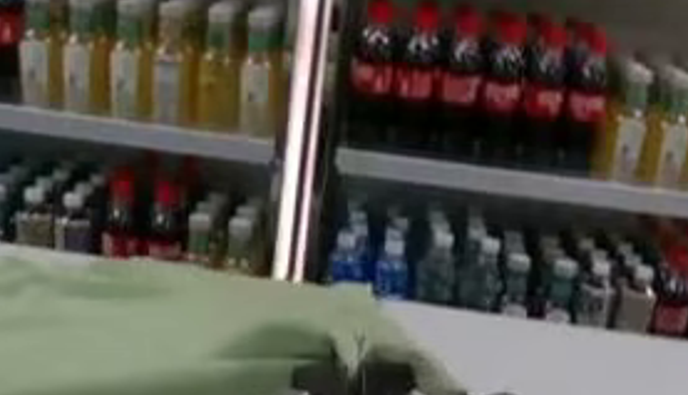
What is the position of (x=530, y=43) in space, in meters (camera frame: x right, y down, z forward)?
(0.309, -0.253, 1.347)

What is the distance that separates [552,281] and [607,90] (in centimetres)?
33.4

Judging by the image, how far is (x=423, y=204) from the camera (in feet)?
5.218

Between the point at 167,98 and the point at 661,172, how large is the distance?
82.6cm

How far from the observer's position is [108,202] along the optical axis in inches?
57.91

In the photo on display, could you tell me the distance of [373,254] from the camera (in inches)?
57.03

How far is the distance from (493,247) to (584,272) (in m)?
0.179

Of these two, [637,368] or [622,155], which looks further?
[622,155]

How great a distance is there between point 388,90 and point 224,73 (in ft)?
0.890

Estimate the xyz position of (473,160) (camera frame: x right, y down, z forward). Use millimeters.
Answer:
(217, -61, 1362)

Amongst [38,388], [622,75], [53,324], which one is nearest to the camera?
[38,388]

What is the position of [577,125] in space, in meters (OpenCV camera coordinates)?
(0.388, -0.118, 1.341)

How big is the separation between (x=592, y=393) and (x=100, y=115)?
110.1 cm

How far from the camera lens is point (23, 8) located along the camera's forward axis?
1360 millimetres

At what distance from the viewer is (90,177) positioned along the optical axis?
156.9 centimetres

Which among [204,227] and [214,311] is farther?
[204,227]

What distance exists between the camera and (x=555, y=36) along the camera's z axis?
4.440 ft

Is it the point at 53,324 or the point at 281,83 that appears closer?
the point at 53,324

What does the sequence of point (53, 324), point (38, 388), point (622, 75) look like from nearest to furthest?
point (38, 388)
point (53, 324)
point (622, 75)

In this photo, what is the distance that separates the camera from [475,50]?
1.339 m

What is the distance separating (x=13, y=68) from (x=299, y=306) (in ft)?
3.485

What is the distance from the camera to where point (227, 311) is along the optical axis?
487mm

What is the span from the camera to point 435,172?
133.4 cm
